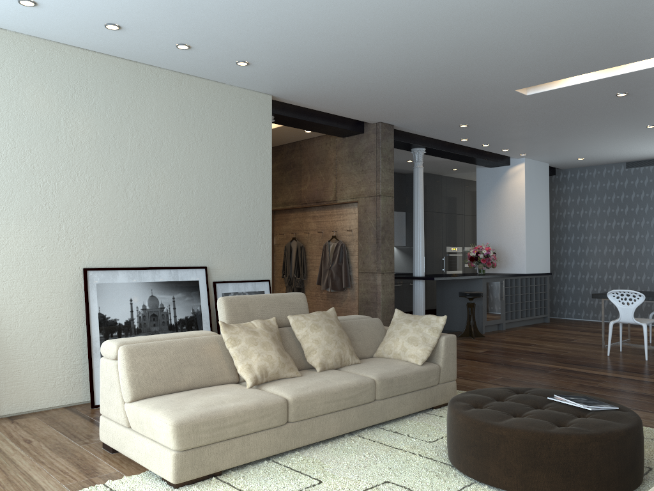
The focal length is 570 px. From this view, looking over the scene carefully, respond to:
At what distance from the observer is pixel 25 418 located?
14.2 feet

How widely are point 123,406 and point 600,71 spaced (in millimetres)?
5276

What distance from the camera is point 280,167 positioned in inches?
351

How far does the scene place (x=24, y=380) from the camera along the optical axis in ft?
14.6

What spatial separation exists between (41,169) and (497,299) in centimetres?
725

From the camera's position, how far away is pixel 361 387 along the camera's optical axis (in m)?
3.87

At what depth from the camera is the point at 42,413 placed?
4446 mm

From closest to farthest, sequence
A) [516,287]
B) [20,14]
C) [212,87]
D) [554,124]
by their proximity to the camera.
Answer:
[20,14]
[212,87]
[554,124]
[516,287]

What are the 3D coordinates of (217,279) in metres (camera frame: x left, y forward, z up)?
(1.10, 5.67, -0.34)

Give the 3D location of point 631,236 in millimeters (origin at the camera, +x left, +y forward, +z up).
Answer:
(-5616, 10453, 159)

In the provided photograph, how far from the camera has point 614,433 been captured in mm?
2819

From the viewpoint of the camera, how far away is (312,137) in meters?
8.33

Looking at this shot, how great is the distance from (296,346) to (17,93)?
9.67 feet

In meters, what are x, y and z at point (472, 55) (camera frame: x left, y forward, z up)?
(-1.28, 4.98, 1.67)

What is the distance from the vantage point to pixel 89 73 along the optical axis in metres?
4.84

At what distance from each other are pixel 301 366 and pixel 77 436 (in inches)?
63.1

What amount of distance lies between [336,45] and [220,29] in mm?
978

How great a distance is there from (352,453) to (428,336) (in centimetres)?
140

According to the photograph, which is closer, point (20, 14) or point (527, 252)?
point (20, 14)

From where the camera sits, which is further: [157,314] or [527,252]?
[527,252]

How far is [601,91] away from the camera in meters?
6.05

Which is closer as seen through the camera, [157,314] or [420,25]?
[420,25]

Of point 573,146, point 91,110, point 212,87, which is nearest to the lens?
point 91,110
